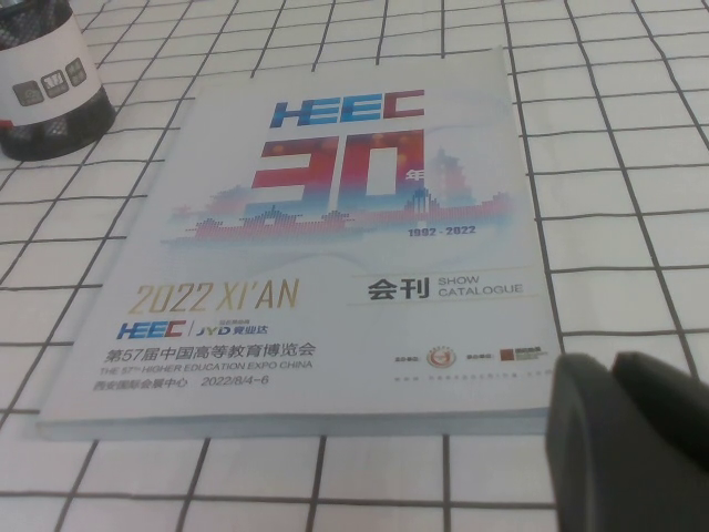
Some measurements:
1. Find the distance between the point at x=167, y=461 and the camera. Measure in cm. A rough figure will do.
28
2. depth of the point at x=145, y=410
Measure in cm. A rough figure will do.
29
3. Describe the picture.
A white HEEC show catalogue lies on a white surface with dark grid lines, with a black object with a white label at the top left and dark gripper fingers at the lower right.
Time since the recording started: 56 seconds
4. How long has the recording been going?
56 seconds
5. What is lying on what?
The white catalogue is lying on a white cloth with a dark grid pattern.
6. Estimate how far from the lens the white HEEC catalogue at x=332, y=222 is. Measure in cm. A rough figure will do.
36
7. For the log: distance between the point at x=506, y=269 and the white HEEC catalogue at x=332, y=222, in cm? A rough figure will do.
10
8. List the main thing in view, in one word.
Catalogue
